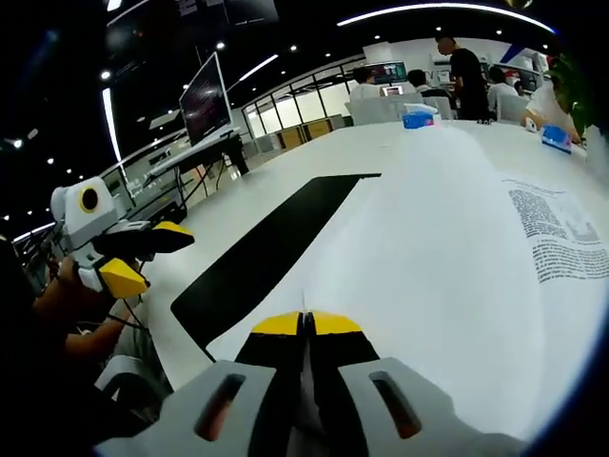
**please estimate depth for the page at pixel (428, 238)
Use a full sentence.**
The distance from the camera to the page at pixel (428, 238) is 14.3 centimetres.

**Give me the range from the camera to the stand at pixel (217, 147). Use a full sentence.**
The z-distance from the camera to the stand at pixel (217, 147) is 44.3 centimetres.

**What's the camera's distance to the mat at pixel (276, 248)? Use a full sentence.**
As far as I can tell, the mat at pixel (276, 248) is 20.6 centimetres from the camera.

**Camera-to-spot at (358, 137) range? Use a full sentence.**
The distance from the camera to the spot at (358, 137) is 66.1 centimetres.

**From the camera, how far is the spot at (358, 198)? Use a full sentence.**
The spot at (358, 198) appears at a camera distance of 24.4 centimetres.

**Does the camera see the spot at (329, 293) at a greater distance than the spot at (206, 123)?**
no

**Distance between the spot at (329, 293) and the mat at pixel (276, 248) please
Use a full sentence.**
A string stretched from the spot at (329, 293) to the mat at pixel (276, 248) would measure 9.0 centimetres.

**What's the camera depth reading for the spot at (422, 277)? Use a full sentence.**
The z-distance from the camera to the spot at (422, 277) is 11.5 centimetres.

